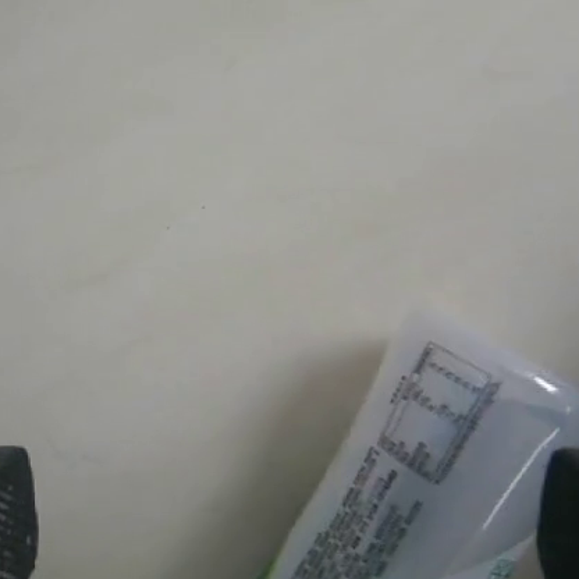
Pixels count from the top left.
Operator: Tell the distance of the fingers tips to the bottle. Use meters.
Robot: 0.075
